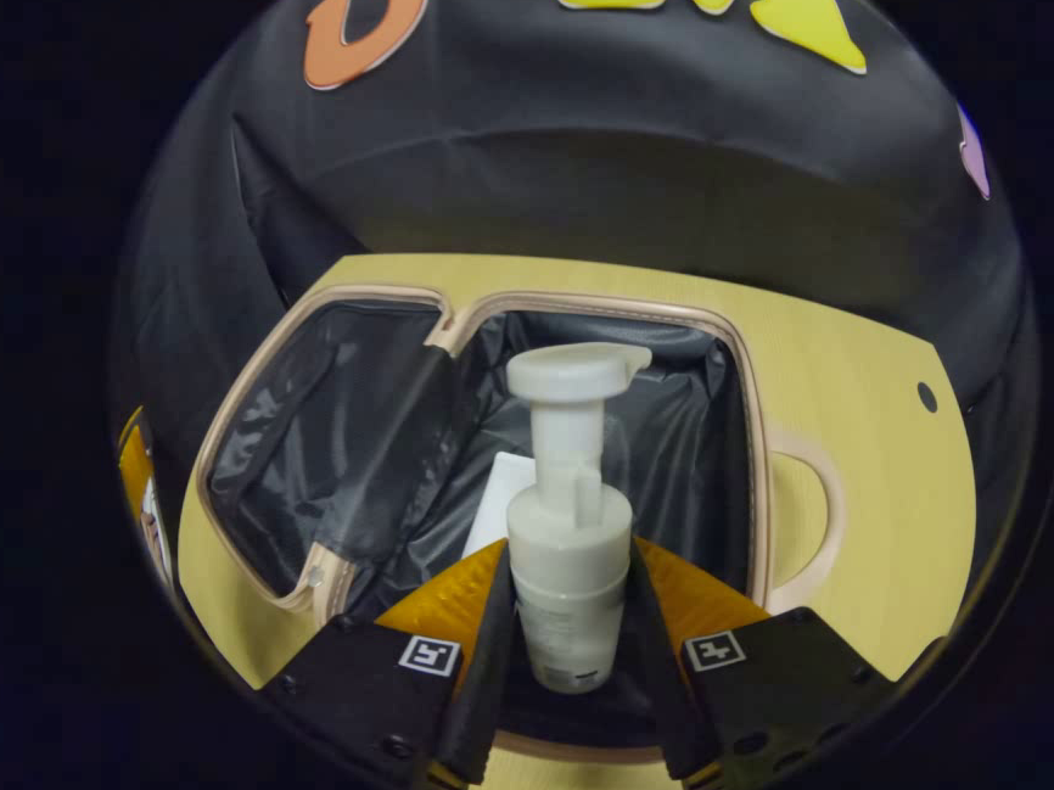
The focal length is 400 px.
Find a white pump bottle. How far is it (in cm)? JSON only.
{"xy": [568, 533], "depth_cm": 9.5}
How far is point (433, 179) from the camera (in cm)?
49.4
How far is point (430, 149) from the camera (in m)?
0.446
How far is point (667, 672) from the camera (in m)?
0.062
